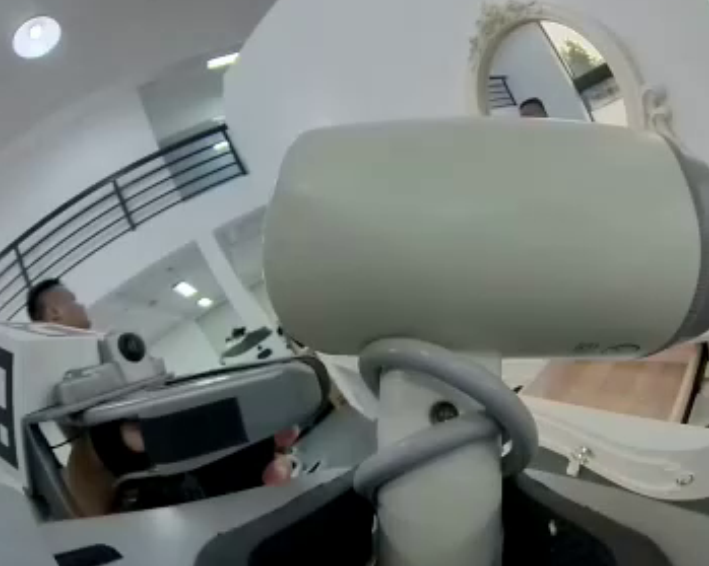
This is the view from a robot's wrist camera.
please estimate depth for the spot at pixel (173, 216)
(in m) 3.679 meters
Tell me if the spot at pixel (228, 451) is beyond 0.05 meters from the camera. yes
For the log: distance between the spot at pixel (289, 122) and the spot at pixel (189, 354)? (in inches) 126.2 inches
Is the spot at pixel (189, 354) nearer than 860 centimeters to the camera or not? yes
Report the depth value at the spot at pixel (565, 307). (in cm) 6.7 centimeters
